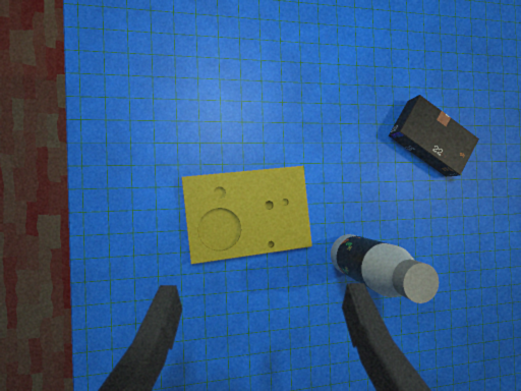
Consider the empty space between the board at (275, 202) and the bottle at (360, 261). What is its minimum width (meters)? 0.026 m
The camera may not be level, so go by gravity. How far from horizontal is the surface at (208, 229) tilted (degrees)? 0°
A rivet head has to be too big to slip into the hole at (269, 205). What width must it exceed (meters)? 0.009 m
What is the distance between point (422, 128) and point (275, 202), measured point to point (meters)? 0.188 m
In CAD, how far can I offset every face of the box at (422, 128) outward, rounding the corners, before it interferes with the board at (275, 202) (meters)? 0.114 m
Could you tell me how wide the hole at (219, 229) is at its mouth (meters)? 0.044 m
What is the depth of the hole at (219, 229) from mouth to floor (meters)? 0.005 m
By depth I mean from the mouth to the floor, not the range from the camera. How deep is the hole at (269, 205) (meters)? 0.006 m
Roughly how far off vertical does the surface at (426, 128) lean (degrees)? 90°
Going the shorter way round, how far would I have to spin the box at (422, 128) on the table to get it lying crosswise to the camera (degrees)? 31°
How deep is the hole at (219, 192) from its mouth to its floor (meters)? 0.004 m
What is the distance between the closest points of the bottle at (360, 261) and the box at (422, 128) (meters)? 0.121 m
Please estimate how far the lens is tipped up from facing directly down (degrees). 10°
